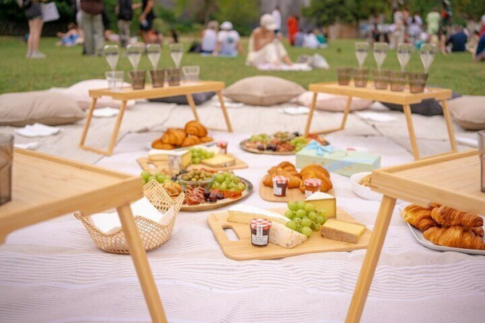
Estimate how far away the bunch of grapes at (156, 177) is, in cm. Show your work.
Edges: (141, 177), (170, 176)
Real size ≈ 17.0 cm
Size in the image = √((170 - 141)² + (177 - 176)²) = 29 px
Focal length ≈ 520 px
Distance from the camera = focal length · real size / size in the image = 520 · 17.0 / 29 = 304.8 cm
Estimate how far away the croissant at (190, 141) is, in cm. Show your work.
Edges: (181, 144), (200, 139)
Real size ≈ 15.5 cm
Size in the image = √((200 - 181)² + (144 - 139)²) = 20 px
Distance from the camera = focal length · real size / size in the image = 520 · 15.5 / 20 = 403.0 cm
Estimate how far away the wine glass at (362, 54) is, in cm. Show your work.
Edges: (362, 41), (362, 67)
Real size ≈ 22.7 cm
Size in the image = 67 - 41 = 26 px
Distance from the camera = focal length · real size / size in the image = 520 · 22.7 / 26 = 454.0 cm
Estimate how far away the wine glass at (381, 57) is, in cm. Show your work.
Edges: (383, 42), (377, 69)
Real size ≈ 23.7 cm
Size in the image = √((383 - 377)² + (69 - 42)²) = 28 px
Distance from the camera = focal length · real size / size in the image = 520 · 23.7 / 28 = 440.1 cm
